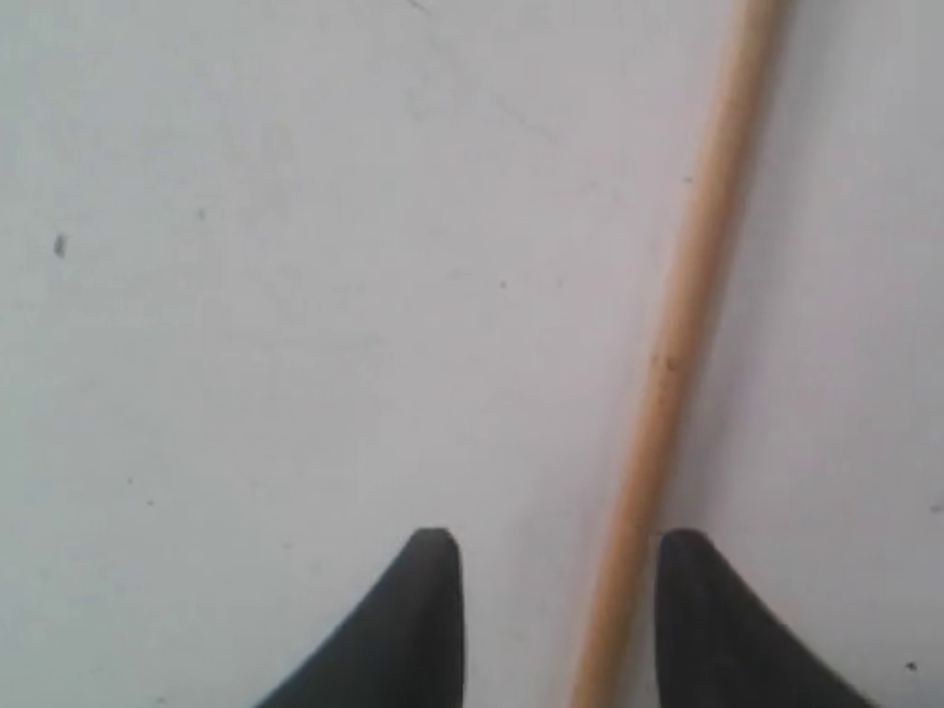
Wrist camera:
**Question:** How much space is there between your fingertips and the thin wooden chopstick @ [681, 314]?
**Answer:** 0.058 metres.

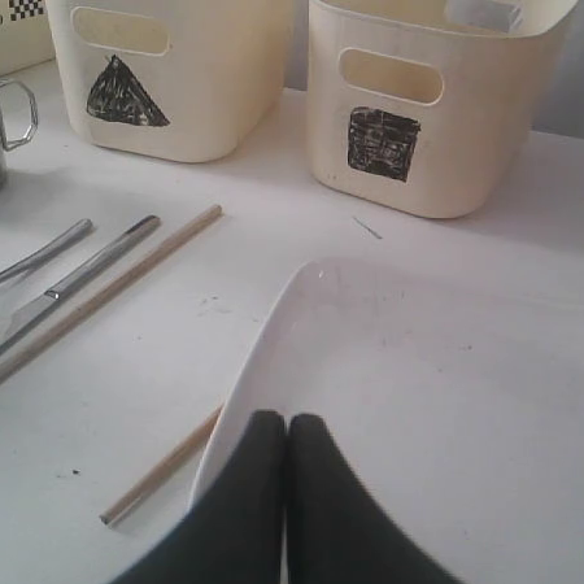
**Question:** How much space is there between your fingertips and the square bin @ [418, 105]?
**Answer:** 0.390 metres.

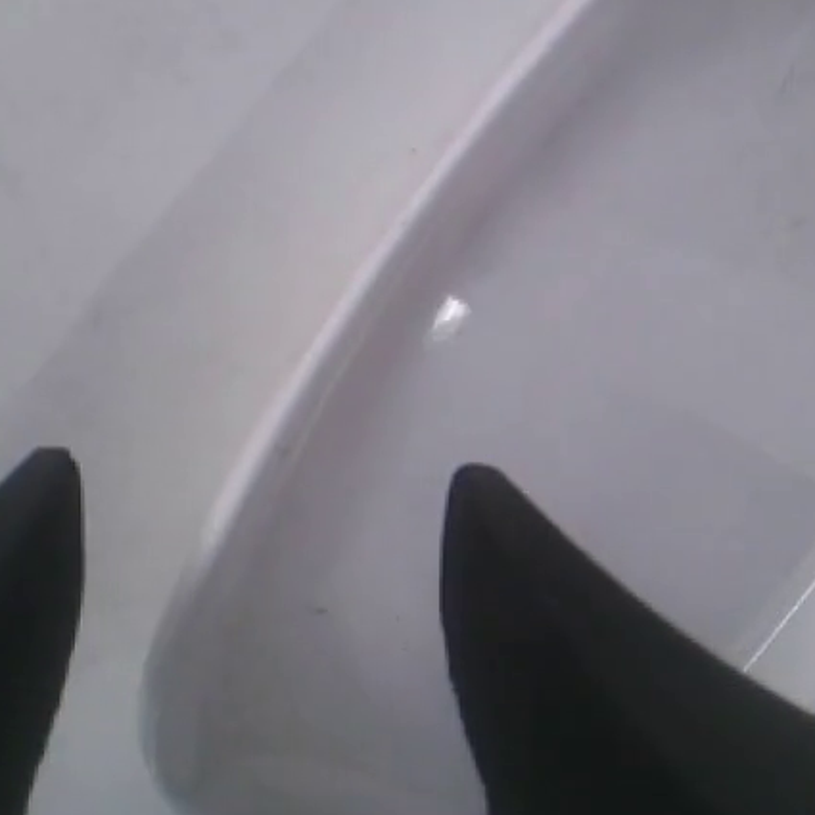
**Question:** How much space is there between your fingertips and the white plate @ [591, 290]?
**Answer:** 0.117 metres.

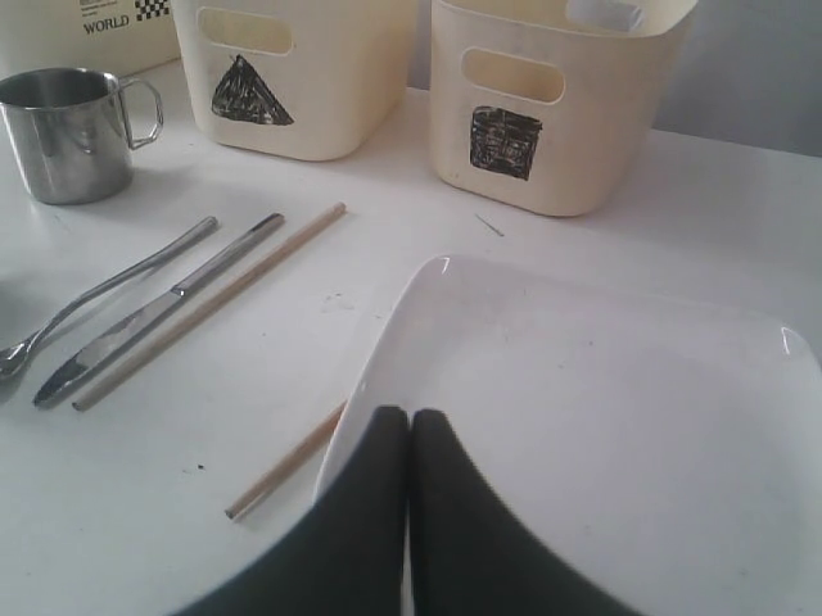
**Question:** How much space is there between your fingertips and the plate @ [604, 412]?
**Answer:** 0.256 metres.

